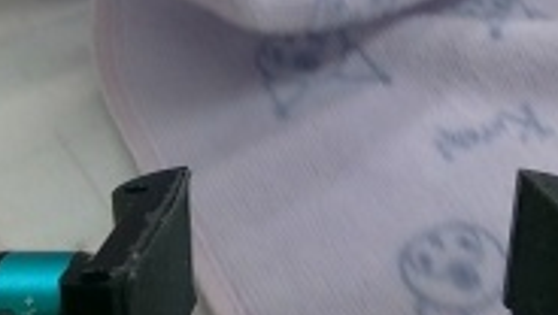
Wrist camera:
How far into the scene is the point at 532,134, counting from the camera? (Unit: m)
0.147
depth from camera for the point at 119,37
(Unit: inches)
5.5
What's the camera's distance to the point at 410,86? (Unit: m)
0.153
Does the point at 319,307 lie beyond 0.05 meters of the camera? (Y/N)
Y
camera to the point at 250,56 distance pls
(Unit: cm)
14.9
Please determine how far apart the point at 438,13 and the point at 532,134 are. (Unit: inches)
1.6
